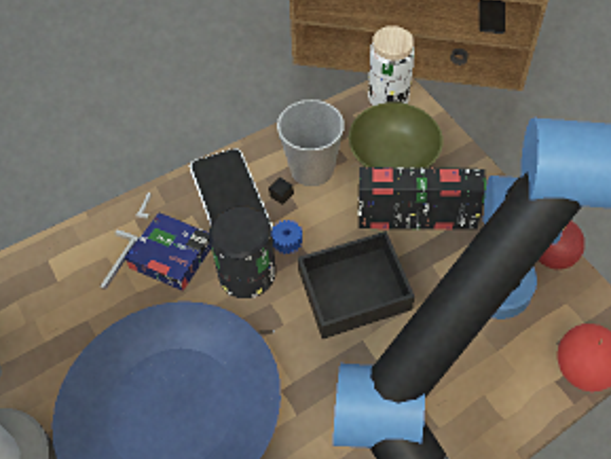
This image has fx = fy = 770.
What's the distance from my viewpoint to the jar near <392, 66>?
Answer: I'd say 110.1 cm.
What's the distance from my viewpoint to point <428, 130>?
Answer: I'd say 113.6 cm.
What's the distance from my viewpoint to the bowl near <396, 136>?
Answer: I'd say 116.0 cm.
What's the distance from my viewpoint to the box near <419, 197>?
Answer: I'd say 101.0 cm.
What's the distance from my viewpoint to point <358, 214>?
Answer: I'd say 105.8 cm.
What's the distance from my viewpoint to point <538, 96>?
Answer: I'd say 215.9 cm.
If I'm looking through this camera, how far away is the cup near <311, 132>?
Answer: Roughly 111.9 cm from the viewpoint.
